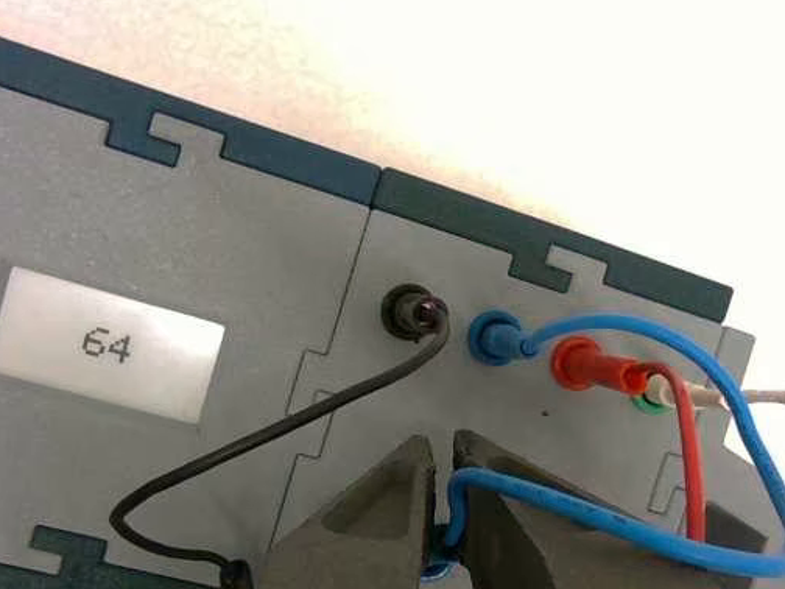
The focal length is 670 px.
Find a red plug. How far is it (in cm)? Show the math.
Location: (584, 368)
Edge pixels: (550, 358), (649, 374)
Size in the image = √((649 − 550)² + (374 − 358)²) = 100 px
True size ≈ 2.5 cm
Distance = focal length × true size ÷ size in the image = 670 × 2.5 ÷ 100 = 16.8 cm
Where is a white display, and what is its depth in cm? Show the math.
Location: (89, 342)
Edge pixels: (90, 396), (118, 297)
Size in the image = √((118 − 90)² + (396 − 297)²) = 103 px
True size ≈ 2.4 cm
Distance = focal length × true size ÷ size in the image = 670 × 2.4 ÷ 103 = 15.6 cm
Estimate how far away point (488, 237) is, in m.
0.167
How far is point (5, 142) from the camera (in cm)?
14.8
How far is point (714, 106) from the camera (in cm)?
24.7
